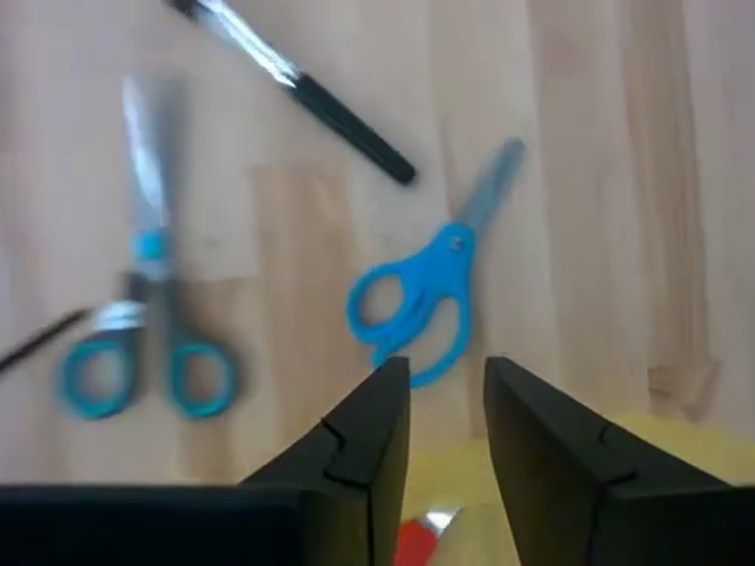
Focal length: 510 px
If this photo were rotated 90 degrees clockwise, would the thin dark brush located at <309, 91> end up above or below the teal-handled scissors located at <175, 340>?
Below.
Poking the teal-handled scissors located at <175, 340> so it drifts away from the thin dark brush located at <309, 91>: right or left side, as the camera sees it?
Right.
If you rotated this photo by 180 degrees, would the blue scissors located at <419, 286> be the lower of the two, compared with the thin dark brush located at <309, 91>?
No.
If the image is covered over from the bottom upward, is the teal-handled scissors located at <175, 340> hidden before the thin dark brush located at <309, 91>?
Yes.
